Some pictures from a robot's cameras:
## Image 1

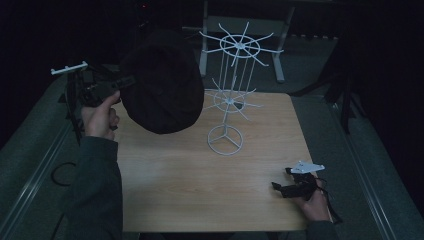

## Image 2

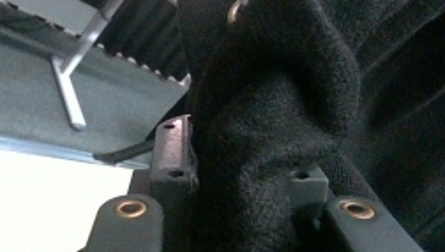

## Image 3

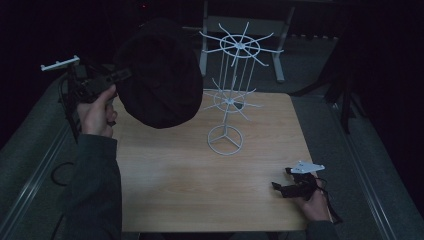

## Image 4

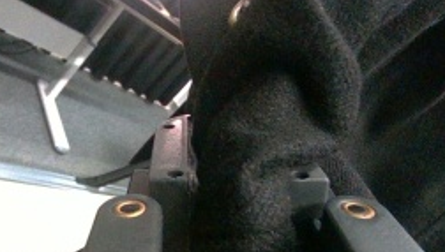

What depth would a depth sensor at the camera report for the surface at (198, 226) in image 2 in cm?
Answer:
8.0 cm
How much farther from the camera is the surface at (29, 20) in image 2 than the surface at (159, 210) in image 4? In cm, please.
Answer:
188.9 cm
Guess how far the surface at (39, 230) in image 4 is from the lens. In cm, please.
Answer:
47.2 cm
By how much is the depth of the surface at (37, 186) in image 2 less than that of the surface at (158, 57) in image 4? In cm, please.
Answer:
198.4 cm
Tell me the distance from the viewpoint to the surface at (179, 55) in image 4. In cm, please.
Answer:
250.0 cm
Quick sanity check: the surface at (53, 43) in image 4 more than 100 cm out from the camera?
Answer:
yep
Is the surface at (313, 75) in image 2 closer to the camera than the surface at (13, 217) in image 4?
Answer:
yep
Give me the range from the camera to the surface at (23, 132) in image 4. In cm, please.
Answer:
151.4 cm
